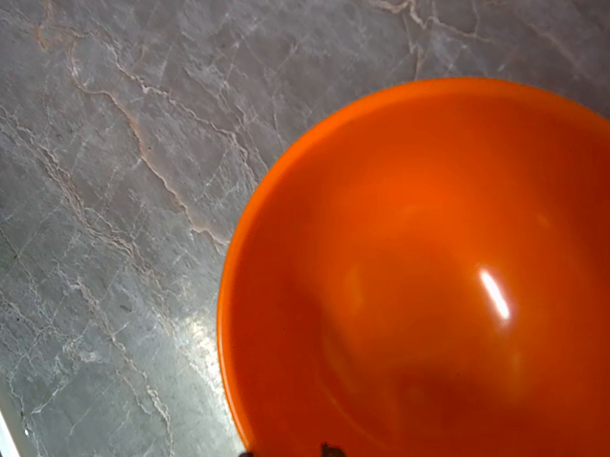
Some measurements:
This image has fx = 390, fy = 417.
The glossy orange bowl at column 479, row 342 sits 12.8cm from the camera.
Seen from the camera, the surface at column 475, row 304 lies at a depth of 12.9cm.
From where the picture was taken, the surface at column 274, row 40 is about 18.0cm away.
Between the surface at column 41, row 320 and the glossy orange bowl at column 479, row 342, the distance is 19.1cm.
In this image, the depth of the surface at column 608, row 62 is roughly 16.0cm.
